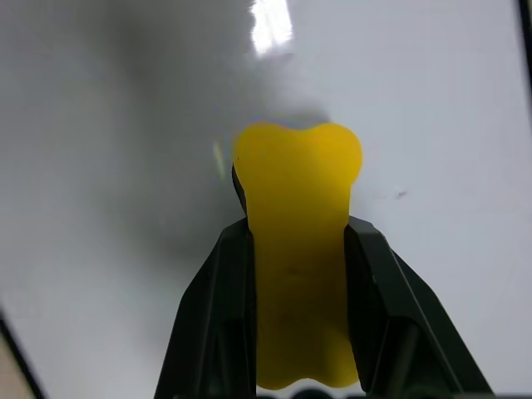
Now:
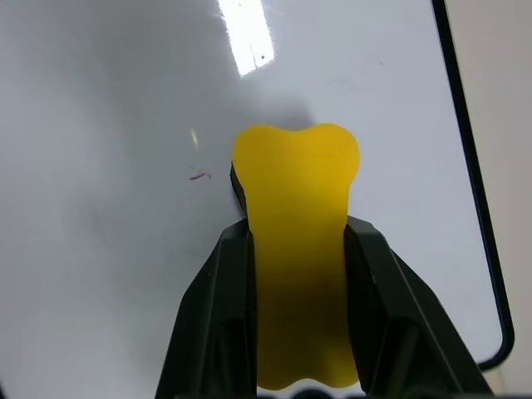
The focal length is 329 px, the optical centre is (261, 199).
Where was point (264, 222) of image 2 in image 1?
moved
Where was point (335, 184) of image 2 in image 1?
moved
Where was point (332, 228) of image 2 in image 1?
moved
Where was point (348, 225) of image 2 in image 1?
on the gripper
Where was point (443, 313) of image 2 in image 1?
on the gripper
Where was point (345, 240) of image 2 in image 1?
on the gripper
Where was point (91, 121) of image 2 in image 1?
hidden
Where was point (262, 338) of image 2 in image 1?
on the gripper
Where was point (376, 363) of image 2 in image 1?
on the gripper
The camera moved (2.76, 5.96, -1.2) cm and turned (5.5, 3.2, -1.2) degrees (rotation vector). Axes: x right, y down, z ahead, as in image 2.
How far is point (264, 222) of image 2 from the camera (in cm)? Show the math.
In image 1: it moved, so can't triangulate
Estimated depth ≈ 8.1 cm
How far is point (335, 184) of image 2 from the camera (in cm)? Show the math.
In image 1: it moved, so can't triangulate
Estimated depth ≈ 8.4 cm
